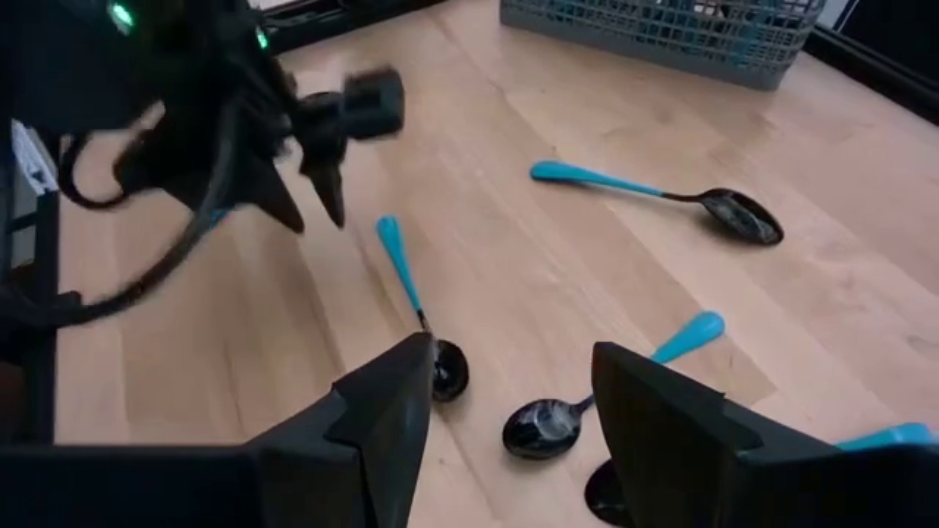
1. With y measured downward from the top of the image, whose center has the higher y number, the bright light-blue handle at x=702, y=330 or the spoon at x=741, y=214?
the bright light-blue handle
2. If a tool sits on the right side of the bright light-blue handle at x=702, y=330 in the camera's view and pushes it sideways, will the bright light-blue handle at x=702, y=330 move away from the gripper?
no
